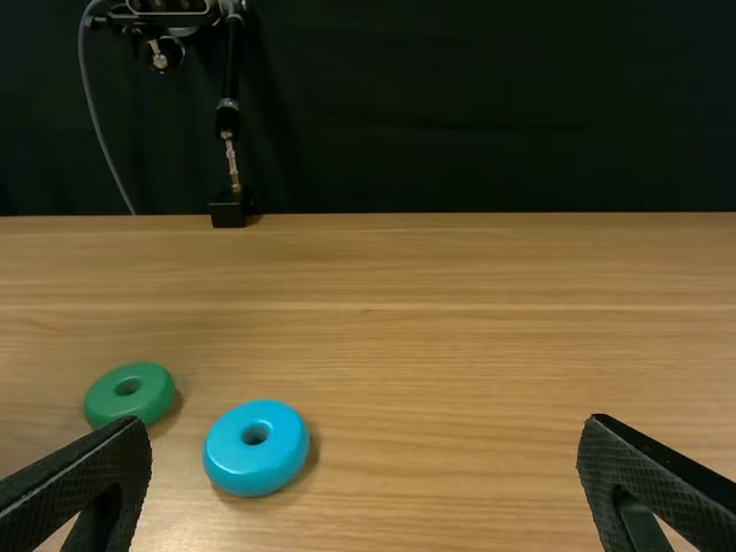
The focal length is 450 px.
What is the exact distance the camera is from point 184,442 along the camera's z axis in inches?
11.46

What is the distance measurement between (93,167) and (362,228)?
48.5cm

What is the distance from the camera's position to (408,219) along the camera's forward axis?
596 mm

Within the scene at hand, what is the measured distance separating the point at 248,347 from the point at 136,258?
0.243m

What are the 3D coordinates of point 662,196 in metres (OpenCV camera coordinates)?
(0.456, -0.124, 0.666)

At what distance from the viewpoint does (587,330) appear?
377mm

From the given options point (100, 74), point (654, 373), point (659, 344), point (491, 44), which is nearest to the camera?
point (654, 373)

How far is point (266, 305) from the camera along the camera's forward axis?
16.87 inches

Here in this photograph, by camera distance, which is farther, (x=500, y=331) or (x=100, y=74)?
(x=100, y=74)

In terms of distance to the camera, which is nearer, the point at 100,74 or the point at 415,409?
the point at 415,409

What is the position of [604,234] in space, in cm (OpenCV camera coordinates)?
(29.5, -5.3, 53.6)

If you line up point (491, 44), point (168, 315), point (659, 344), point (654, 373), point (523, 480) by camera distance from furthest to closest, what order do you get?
1. point (491, 44)
2. point (168, 315)
3. point (659, 344)
4. point (654, 373)
5. point (523, 480)

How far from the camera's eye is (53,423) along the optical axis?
309 mm

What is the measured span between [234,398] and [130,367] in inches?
3.18

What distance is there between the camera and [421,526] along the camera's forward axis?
23.8cm

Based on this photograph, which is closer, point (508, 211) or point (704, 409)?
point (704, 409)

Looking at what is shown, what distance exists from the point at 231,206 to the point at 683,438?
20.46 inches

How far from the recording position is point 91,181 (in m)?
0.743

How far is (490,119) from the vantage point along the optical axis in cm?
63.7

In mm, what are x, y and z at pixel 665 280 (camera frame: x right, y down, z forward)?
(305, 2, 443)

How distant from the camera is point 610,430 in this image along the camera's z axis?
0.270ft

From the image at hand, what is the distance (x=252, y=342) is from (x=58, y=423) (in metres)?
0.147

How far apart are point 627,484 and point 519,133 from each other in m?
0.645
